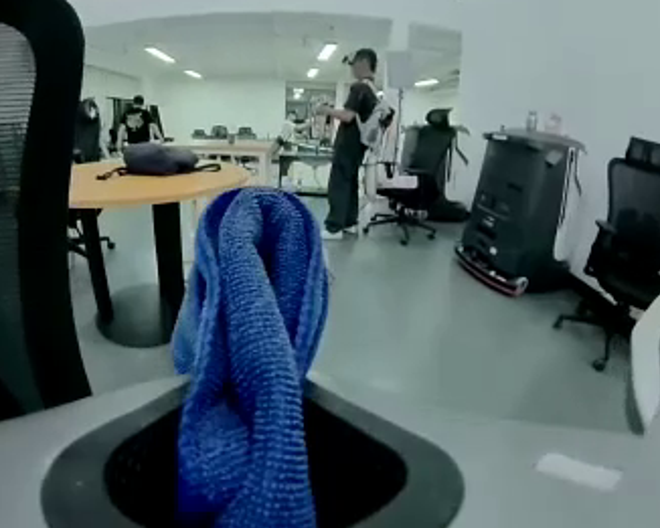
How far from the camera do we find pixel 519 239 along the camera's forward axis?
1.928m

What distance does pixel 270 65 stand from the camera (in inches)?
161.50

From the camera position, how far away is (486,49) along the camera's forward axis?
2.752m

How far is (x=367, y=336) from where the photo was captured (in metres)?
1.586

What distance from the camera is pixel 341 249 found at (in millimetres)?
2527

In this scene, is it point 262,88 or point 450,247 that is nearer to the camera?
point 450,247

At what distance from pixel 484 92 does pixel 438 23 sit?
43.22 inches

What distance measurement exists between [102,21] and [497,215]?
15.469ft

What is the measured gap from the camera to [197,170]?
3.781 ft

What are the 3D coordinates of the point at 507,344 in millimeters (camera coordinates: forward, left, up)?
(1592, -943, -432)

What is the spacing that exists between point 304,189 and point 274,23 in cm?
221.8

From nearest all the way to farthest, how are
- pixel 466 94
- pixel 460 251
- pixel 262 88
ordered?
pixel 460 251, pixel 466 94, pixel 262 88

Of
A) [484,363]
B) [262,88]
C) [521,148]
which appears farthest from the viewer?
[262,88]

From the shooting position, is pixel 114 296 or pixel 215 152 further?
pixel 215 152

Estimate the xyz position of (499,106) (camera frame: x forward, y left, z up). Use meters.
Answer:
(2.748, -1.744, 1.474)

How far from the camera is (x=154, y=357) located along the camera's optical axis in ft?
3.949

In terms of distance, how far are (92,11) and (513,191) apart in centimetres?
490.0

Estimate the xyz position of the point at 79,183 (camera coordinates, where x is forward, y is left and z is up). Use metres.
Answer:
(0.870, 0.933, 0.296)

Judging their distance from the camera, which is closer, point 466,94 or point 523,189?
point 523,189

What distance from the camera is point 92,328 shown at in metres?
1.239

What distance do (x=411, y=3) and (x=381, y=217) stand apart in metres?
2.617

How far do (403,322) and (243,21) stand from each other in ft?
12.399

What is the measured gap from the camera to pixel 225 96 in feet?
14.261
